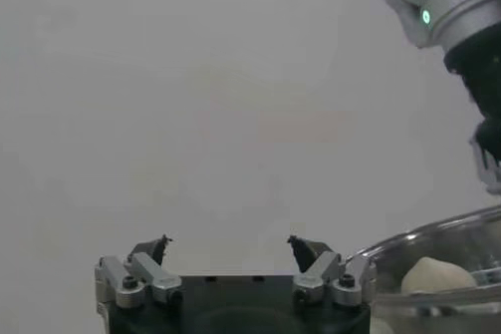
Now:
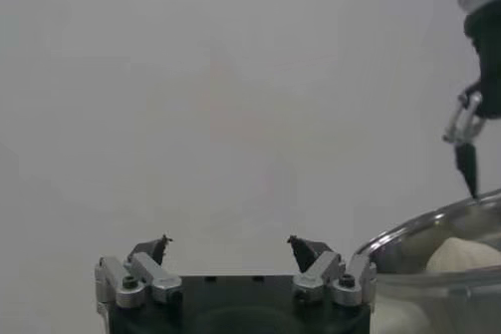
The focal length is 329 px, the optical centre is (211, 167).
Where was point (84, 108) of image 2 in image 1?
[74, 114]
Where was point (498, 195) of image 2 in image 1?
[466, 219]
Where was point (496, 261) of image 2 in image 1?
[465, 282]
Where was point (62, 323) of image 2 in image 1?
[41, 329]
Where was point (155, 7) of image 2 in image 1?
[151, 19]
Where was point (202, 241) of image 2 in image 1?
[186, 251]
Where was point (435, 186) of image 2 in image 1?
[414, 206]
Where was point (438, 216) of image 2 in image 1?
[414, 236]
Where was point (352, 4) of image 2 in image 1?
[341, 27]
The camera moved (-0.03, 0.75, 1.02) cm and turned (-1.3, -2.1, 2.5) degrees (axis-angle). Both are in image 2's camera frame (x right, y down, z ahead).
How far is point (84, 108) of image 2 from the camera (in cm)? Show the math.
Match in image 1: (74, 114)
Lens distortion: small
Without the rotation = (74, 114) rotated by (1.3, 2.1, -2.5) degrees = (85, 113)
Shift in y = 113 - 108 = 5 px, too small to triangulate
Depth ≈ 59.1 cm
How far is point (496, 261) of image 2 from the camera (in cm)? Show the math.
Match in image 1: (465, 282)
Lens distortion: small
Without the rotation = (465, 282) rotated by (1.3, 2.1, -2.5) degrees = (488, 265)
Shift in x = 488 - 496 = -8 px, too small to triangulate
Depth ≈ 33.5 cm
